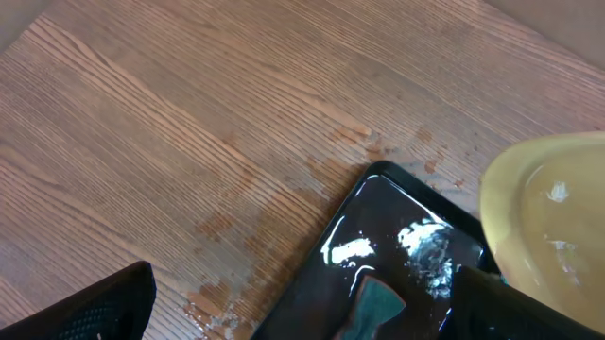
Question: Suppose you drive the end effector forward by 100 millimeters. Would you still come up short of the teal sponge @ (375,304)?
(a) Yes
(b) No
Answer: a

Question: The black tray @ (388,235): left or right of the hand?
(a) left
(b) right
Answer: b

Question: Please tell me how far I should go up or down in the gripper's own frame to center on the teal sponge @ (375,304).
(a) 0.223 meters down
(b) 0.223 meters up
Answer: a

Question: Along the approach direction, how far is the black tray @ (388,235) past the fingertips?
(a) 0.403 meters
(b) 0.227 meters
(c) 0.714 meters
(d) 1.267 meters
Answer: b

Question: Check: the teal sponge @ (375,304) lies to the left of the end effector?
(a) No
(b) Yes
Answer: a

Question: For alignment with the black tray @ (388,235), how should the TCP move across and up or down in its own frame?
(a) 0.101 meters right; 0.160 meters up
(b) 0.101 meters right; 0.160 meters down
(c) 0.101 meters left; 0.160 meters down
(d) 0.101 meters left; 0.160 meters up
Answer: b

